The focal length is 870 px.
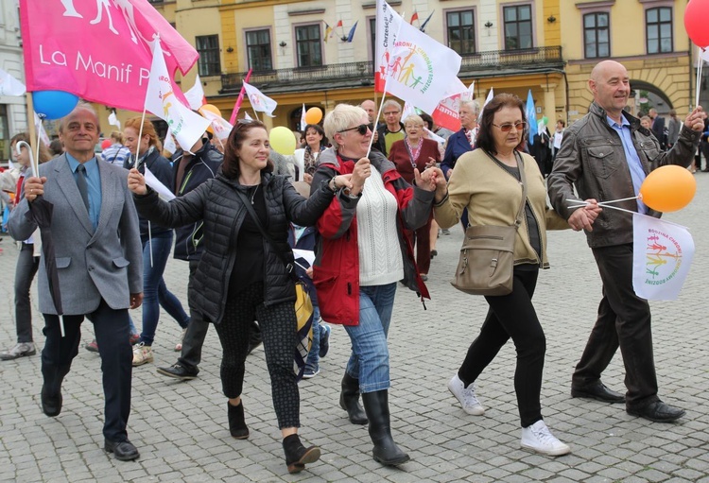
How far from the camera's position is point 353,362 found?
5172 mm

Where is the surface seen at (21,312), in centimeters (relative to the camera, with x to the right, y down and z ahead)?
(-293, 62, 761)

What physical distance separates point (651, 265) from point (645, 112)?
43905 millimetres

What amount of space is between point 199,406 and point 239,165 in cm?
185

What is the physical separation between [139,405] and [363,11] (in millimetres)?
38973

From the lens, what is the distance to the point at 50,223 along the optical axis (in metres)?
4.88

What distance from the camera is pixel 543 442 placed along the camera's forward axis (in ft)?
14.8

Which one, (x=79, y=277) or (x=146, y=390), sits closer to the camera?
(x=79, y=277)

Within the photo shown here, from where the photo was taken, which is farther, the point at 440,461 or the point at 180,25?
the point at 180,25

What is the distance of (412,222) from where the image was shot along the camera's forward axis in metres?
4.73

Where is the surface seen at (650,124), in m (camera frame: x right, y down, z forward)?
(9.23, -3.65, 26.98)

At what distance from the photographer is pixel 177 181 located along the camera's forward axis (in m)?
6.82

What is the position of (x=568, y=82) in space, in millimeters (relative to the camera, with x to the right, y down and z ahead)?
(9772, -7248, 39562)

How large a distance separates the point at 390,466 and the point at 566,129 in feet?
7.22

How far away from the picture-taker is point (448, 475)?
4.34 m

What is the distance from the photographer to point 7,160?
84.6 ft

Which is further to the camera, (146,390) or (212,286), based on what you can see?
(146,390)

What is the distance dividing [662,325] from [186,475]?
4452 millimetres

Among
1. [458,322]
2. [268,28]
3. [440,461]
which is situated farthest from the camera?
[268,28]

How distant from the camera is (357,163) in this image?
4.34m

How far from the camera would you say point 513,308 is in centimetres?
466

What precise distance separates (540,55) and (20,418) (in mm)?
37122

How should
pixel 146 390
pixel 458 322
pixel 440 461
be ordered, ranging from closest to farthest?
pixel 440 461
pixel 146 390
pixel 458 322
